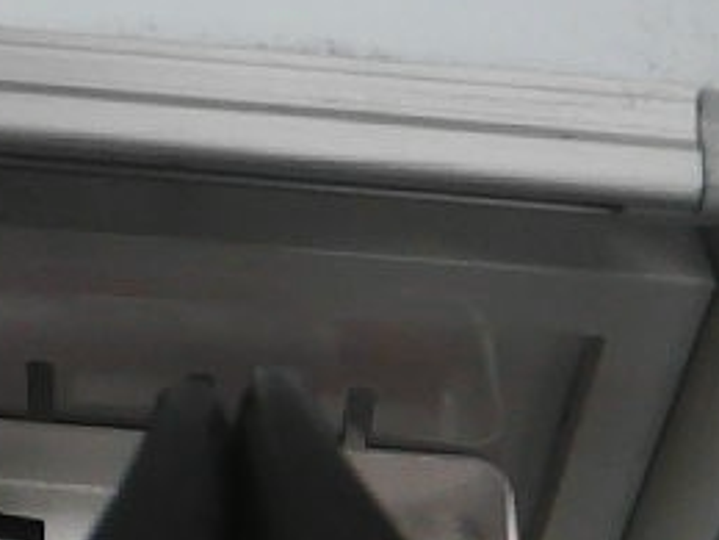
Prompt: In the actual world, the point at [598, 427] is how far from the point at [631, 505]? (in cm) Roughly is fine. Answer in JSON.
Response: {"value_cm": 3}

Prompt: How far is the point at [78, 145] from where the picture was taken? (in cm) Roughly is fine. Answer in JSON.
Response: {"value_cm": 22}

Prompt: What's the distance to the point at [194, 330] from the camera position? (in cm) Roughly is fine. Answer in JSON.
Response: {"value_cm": 32}

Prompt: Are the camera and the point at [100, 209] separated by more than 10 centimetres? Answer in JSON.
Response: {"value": true}

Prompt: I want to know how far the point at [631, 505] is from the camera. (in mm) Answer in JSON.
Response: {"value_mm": 353}

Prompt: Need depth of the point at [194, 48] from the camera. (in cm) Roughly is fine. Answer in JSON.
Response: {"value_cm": 22}

